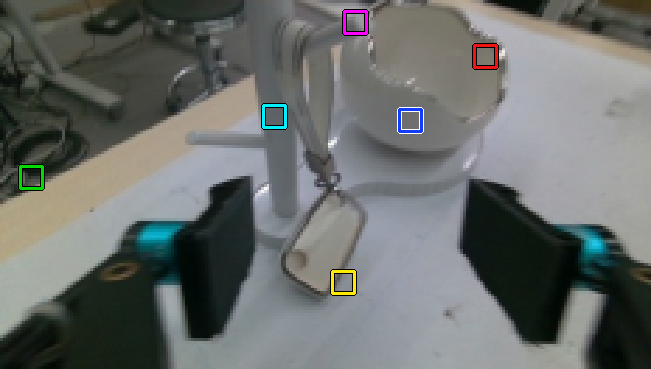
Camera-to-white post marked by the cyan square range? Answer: 0.174m
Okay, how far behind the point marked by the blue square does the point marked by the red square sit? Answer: 0.046m
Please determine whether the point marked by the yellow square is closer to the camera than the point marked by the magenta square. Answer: No
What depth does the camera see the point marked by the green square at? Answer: 1.109m
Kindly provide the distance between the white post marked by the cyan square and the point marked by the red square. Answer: 0.205m
